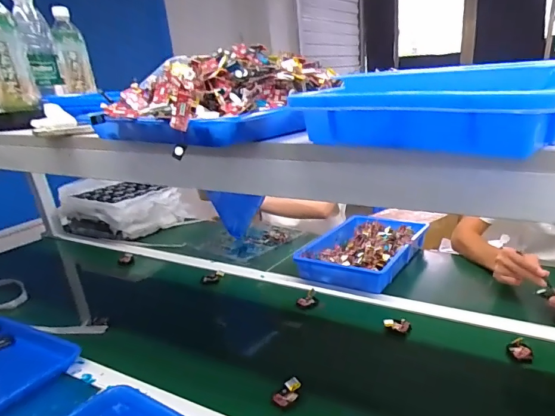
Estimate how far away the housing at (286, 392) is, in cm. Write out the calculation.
Opposite edges: (300, 381), (276, 406)
Physical size ≈ 5.6 cm
Apparent size = sqrt((300 - 276)^2 + (406 - 381)^2) = 35 px
Focal length ≈ 410 px
Depth = focal length * physical size / apparent size = 410 * 5.6 / 35 = 65.6 cm
